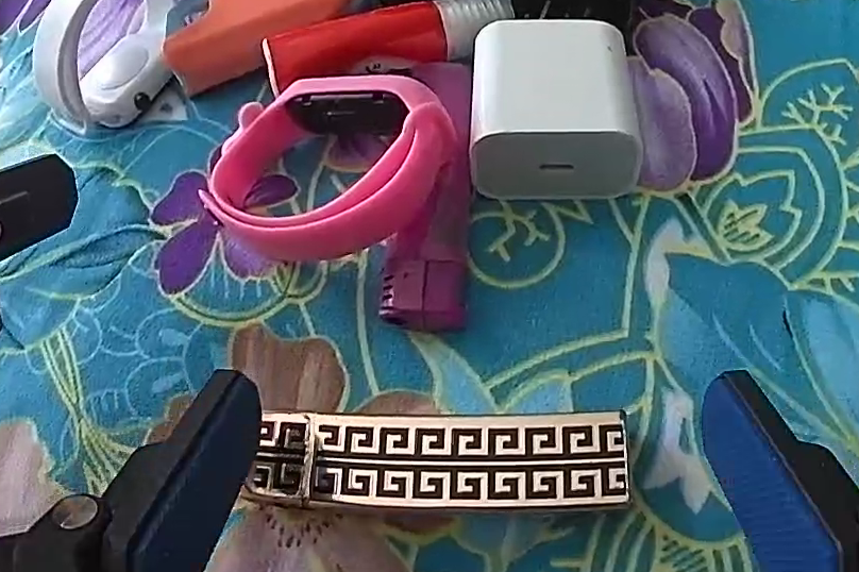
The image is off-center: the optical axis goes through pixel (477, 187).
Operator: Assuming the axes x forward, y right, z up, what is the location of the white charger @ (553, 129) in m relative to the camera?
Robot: (0.149, 0.018, 0.017)
